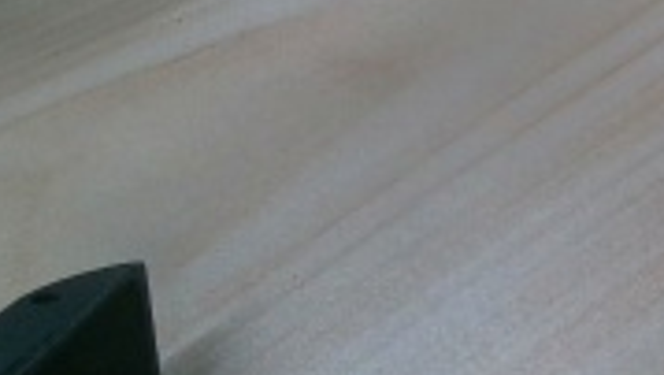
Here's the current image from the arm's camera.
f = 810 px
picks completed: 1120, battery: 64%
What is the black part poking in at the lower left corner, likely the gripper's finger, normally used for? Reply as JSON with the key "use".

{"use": "gripping and holding objects"}

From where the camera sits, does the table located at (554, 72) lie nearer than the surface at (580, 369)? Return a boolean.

false

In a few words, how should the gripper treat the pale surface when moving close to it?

Avoid scraping or pressing hard.

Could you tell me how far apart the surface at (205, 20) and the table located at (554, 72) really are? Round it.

It comes to 6 cm.

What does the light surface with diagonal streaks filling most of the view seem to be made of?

It seems to be made of wood or a wood-look material.

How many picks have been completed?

1120 picks have been completed.

